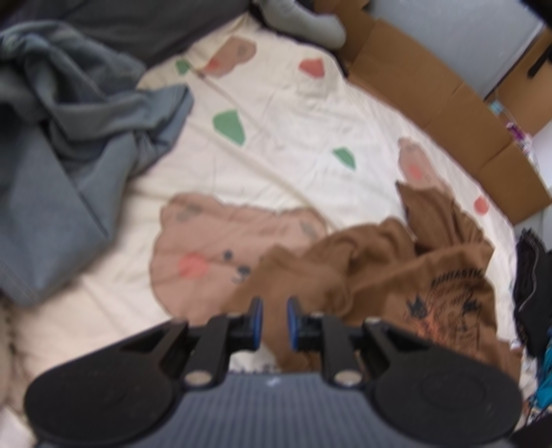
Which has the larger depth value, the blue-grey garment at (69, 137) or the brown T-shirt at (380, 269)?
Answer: the brown T-shirt
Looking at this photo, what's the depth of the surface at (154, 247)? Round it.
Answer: 27 centimeters
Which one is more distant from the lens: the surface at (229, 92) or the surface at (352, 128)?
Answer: the surface at (352, 128)
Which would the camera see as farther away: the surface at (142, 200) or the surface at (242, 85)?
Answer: the surface at (242, 85)
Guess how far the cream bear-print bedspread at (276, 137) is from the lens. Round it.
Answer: 38 centimeters
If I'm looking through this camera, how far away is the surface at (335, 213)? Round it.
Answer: 36 centimeters
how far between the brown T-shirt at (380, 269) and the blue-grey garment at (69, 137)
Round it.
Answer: 42 centimeters
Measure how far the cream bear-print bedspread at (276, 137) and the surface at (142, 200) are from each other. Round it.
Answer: 22 centimeters
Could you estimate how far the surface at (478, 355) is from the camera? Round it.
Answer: 32 centimeters
